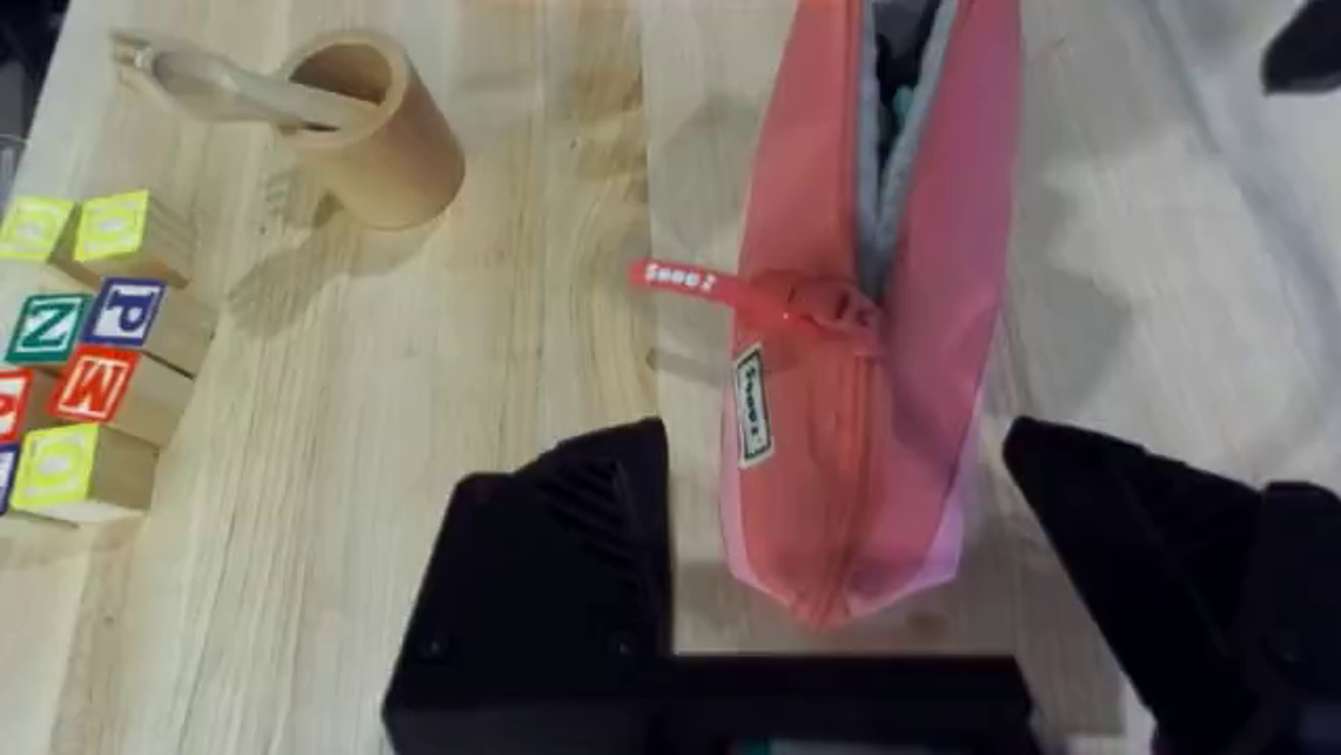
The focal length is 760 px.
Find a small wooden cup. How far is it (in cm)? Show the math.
Pixel: (388, 164)
Edges: (309, 167), (429, 94)
Apparent span = √((429 − 309)² + (167 − 94)²) = 140 px
Physical span ≈ 5.5 cm
Distance from the camera = focal length × physical span ÷ apparent span = 760 × 5.5 ÷ 140 = 29.9 cm
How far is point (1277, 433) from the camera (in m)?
0.26
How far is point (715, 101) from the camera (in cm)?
34.0
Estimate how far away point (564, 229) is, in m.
0.33
